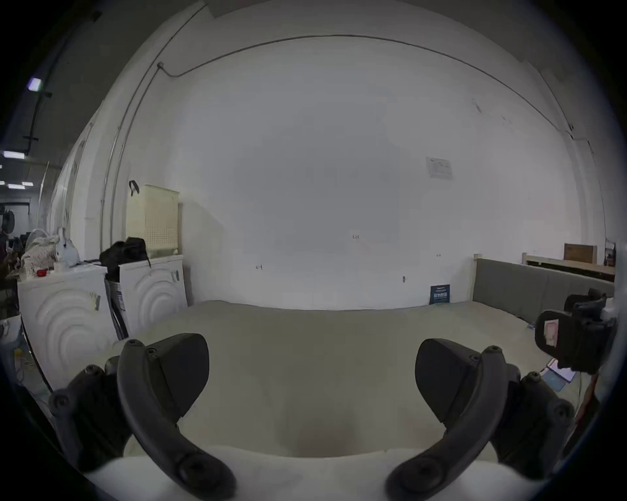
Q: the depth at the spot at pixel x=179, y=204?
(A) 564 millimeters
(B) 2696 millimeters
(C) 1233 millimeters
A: C
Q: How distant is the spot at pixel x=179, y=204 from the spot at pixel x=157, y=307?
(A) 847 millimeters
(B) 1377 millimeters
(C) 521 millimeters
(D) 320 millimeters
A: A
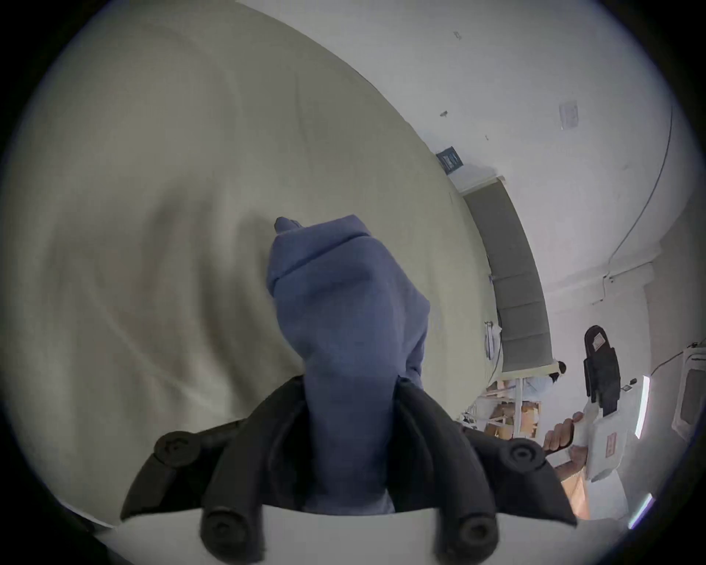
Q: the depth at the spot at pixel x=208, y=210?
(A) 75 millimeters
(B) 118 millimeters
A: B
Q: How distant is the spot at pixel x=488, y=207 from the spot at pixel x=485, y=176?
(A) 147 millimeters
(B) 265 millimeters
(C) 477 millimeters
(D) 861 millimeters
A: B
